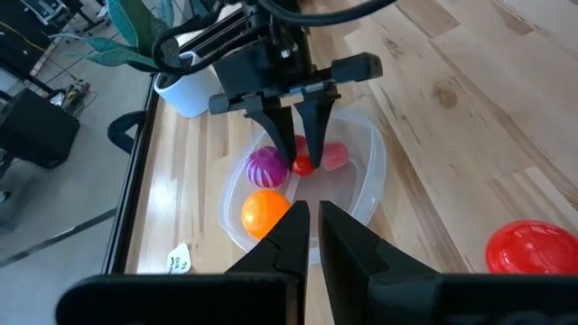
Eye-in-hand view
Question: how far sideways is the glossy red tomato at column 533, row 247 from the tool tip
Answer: Roughly 14.5cm right.

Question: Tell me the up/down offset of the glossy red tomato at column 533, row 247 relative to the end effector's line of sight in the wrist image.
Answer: Offset is 5.8cm down.

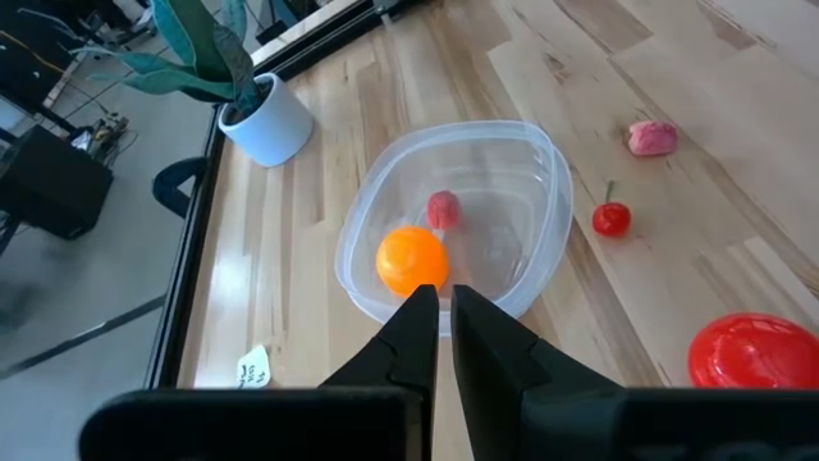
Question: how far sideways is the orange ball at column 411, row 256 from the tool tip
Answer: Roughly 1.2cm left.

